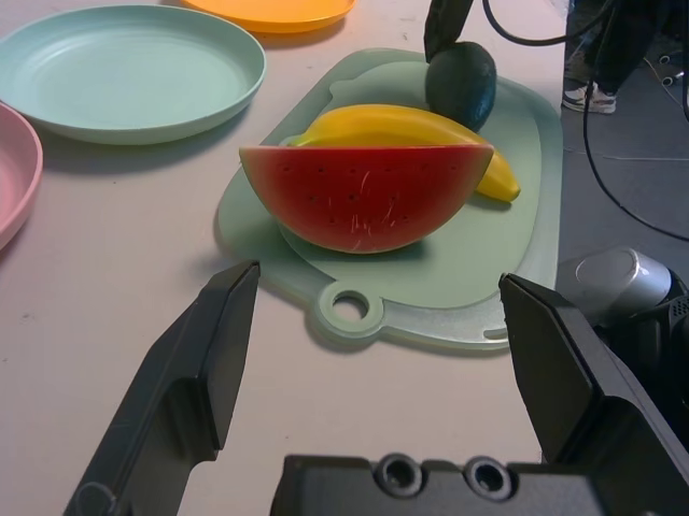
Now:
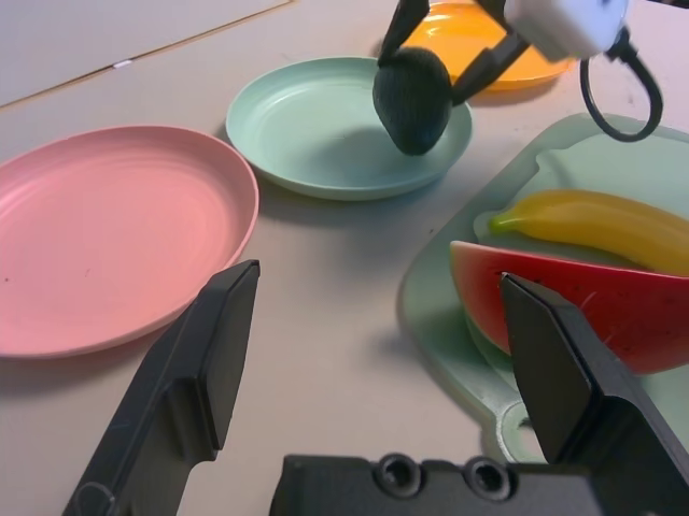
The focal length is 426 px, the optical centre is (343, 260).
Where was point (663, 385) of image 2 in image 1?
[443, 245]
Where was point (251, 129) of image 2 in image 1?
[22, 84]
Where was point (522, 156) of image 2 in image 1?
[317, 88]
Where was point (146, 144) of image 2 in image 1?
out of view
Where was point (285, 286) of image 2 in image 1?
[91, 233]
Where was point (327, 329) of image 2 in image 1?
[144, 264]
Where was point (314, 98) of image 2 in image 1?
[97, 49]
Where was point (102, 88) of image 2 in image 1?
out of view
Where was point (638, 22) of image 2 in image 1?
out of view
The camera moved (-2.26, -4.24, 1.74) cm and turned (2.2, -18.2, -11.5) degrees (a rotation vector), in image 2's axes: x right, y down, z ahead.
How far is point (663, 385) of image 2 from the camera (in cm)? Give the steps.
In image 1: (443, 245)
Lens distortion: small
With the camera's turn undone = (443, 245) rotated by (-2.2, 18.2, 11.5) degrees = (602, 298)
Parallax in y = 298 - 385 = -87 px
Pixels from centre = 298 - 260 = 38 px
Depth = (focal length * move down - pixels from centre * move ahead) / parallax = (426 * (-4.24) - 38 * 1.74) / (-87) = (-1806.24 - 66.12) / (-87) = -1872.36 / (-87) = 21.5 cm
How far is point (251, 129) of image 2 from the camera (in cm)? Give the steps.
In image 1: (22, 84)
Lens distortion: small
With the camera's turn undone = (22, 84) rotated by (-2.2, 18.2, 11.5) degrees = (231, 88)
Parallax in y = 88 - 129 = -41 px
Pixels from centre = 88 - 260 = -172 px
Depth = (focal length * move down - pixels from centre * move ahead) / parallax = (426 * (-4.24) - (-172) * 1.74) / (-41) = (-1806.24 - (-299.28)) / (-41) = -1506.96 / (-41) = 36.8 cm
